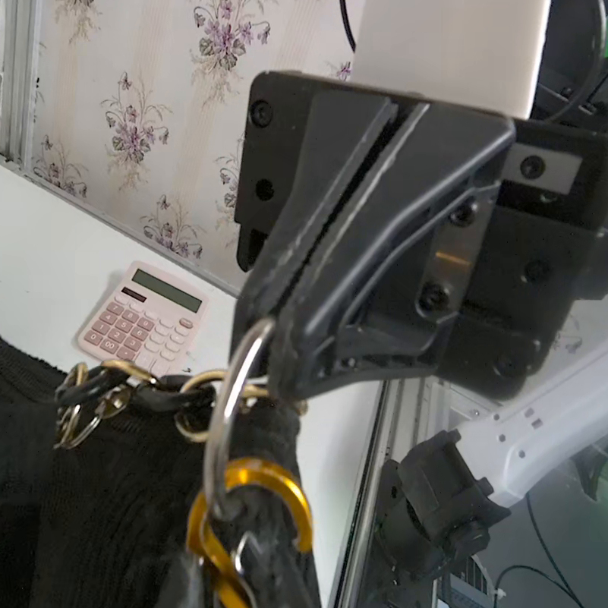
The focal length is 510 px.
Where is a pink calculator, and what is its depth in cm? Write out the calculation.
Location: (141, 329)
Edges: (102, 304), (193, 338)
Size in pixels = √((193 − 102)² + (338 − 304)²) = 97 px
True size ≈ 12.0 cm
Distance = focal length × true size / size in pixels = 510 × 12.0 / 97 = 63.1 cm
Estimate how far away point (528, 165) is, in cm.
12.7
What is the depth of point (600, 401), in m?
0.401
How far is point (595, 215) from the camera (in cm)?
12.3
